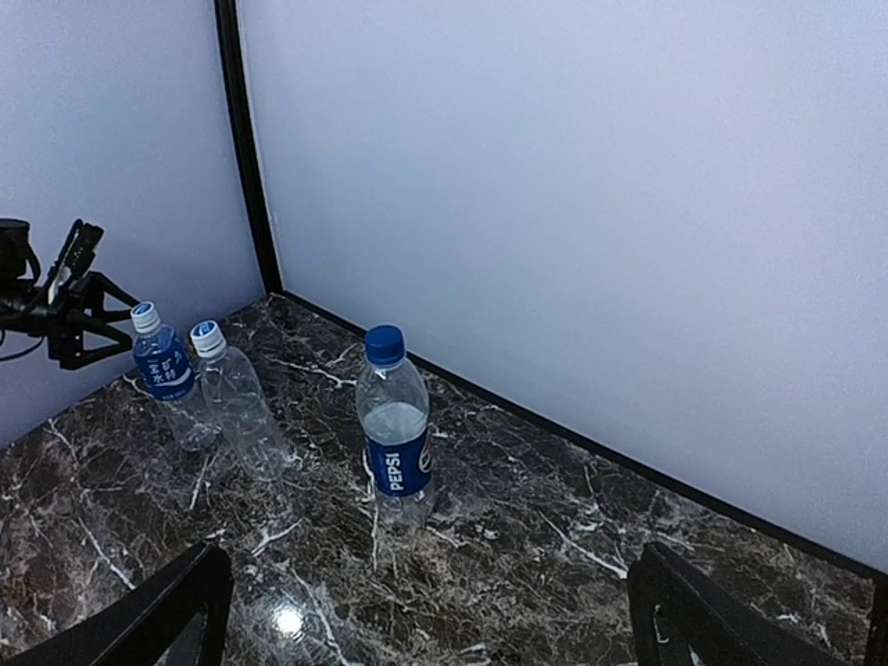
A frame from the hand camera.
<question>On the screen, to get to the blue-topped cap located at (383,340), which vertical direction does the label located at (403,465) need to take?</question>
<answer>up</answer>
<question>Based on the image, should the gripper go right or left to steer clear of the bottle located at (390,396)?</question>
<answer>right</answer>
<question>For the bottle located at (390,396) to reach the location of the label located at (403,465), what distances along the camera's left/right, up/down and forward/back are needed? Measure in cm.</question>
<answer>right 1; down 7; forward 4</answer>
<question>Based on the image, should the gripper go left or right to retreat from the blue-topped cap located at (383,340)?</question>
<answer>right</answer>
